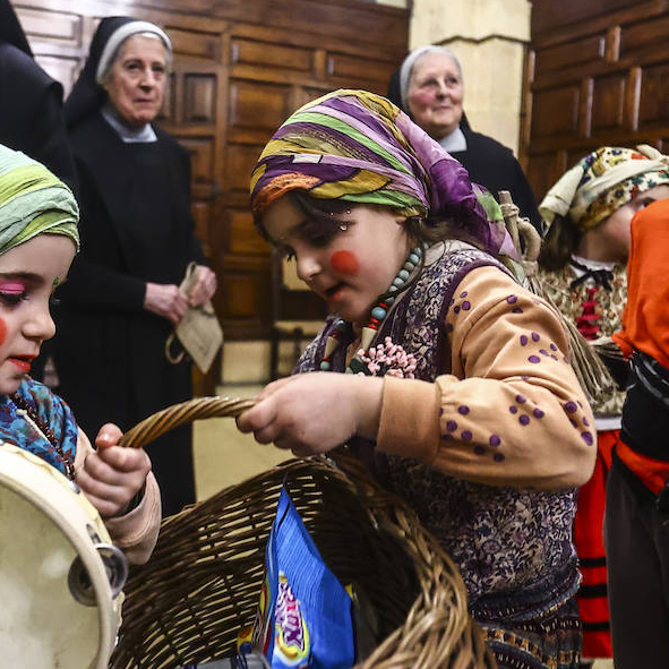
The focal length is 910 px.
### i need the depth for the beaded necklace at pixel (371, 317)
100.1 cm

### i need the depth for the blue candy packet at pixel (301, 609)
77.0 cm

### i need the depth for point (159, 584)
94.1 cm

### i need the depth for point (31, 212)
82.4 cm

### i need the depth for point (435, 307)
92.8 cm

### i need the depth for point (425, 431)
81.3 cm

